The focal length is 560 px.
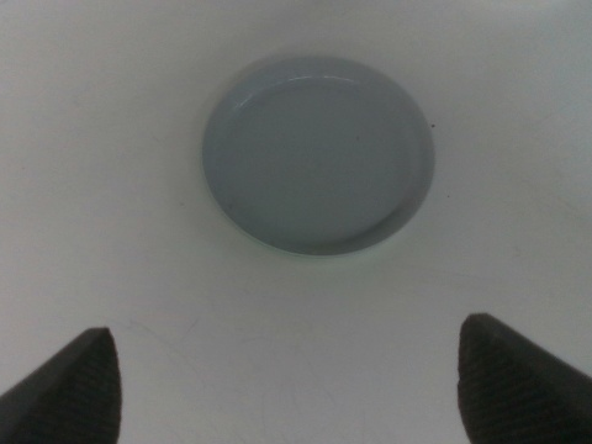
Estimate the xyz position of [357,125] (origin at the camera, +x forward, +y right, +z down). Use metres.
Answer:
(0.501, 0.054, -0.086)

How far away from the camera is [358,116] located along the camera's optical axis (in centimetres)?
50.5

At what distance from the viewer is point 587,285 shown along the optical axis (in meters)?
0.438

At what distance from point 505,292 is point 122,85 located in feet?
1.233

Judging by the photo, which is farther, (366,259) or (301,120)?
(301,120)

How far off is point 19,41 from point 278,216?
31.6 centimetres

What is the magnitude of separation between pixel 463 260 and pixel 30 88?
1.344 ft

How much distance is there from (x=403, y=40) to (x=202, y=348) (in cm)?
35.6

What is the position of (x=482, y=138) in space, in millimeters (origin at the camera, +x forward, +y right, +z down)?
(499, 164, -73)

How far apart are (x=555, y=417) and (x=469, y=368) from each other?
1.21 inches

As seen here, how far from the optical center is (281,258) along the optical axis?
1.444 ft

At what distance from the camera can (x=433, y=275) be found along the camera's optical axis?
43.7 cm

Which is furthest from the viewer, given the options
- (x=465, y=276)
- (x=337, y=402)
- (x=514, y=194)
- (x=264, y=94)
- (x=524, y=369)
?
(x=264, y=94)

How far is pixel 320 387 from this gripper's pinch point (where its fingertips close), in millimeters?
290

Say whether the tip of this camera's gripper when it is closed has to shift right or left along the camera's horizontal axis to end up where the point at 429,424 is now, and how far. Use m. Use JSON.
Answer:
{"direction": "right", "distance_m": 0.092}

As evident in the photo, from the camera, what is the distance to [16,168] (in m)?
0.466

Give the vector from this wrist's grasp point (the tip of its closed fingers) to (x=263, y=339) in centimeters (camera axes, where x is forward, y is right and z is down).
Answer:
(29.1, -2.3, 5.6)

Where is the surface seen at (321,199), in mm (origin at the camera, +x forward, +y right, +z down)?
(460, 21, -19)

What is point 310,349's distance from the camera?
1.339 ft

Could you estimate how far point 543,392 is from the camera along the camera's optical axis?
3.44 inches

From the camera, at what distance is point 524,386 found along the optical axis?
0.304ft

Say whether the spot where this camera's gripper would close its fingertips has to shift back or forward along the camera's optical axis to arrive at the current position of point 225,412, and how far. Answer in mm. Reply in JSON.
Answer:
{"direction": "forward", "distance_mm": 266}

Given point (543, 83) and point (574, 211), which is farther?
point (543, 83)

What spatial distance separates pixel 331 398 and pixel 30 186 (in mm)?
297

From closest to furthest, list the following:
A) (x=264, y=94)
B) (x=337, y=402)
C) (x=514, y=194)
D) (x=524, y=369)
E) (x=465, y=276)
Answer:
(x=524, y=369), (x=337, y=402), (x=465, y=276), (x=514, y=194), (x=264, y=94)

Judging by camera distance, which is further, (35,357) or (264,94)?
(264,94)

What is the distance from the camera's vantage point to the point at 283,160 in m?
0.476
